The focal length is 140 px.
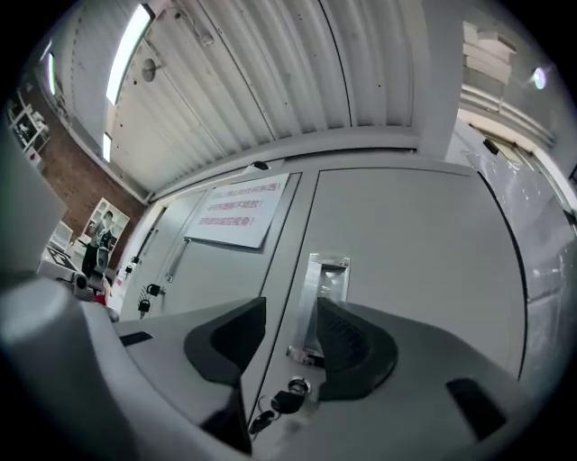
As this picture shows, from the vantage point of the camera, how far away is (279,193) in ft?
0.70

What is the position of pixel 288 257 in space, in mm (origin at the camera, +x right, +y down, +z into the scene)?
(-1, 30, 150)

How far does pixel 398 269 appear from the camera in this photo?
102 millimetres

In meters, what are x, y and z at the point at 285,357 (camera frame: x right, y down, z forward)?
(-0.003, 0.112, 0.095)

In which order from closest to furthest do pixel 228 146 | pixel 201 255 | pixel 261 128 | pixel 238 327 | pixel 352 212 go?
pixel 238 327
pixel 352 212
pixel 201 255
pixel 261 128
pixel 228 146

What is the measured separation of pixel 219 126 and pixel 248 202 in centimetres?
159.7

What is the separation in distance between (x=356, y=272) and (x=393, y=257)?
39 mm

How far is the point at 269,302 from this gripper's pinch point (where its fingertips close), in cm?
3.4

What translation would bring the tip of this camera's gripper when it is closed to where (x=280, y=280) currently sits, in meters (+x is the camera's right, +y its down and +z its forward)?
(-0.002, -0.001, 0.032)

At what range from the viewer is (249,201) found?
233 mm

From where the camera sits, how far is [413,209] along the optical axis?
122mm

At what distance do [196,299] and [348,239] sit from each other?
219 mm

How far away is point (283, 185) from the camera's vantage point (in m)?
0.22

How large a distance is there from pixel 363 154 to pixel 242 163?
1161mm

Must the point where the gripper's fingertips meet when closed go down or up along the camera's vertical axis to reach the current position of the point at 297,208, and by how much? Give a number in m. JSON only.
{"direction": "up", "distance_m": 0.084}

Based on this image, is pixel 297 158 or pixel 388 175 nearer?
pixel 388 175

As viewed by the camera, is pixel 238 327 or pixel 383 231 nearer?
pixel 238 327

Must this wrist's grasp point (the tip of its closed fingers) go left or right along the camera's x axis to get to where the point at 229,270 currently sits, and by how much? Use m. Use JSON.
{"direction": "left", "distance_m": 0.073}

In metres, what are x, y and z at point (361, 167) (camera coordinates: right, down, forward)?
(0.113, -0.098, 0.186)

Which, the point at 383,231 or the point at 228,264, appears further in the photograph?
the point at 228,264

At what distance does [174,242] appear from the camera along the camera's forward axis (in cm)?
27.1

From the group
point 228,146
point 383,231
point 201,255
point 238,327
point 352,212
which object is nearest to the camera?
point 238,327

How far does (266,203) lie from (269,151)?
117.8 cm

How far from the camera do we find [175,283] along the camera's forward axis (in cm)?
19.8

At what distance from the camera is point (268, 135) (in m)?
1.20

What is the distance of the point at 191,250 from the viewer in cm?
22.7

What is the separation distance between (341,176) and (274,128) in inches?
51.75
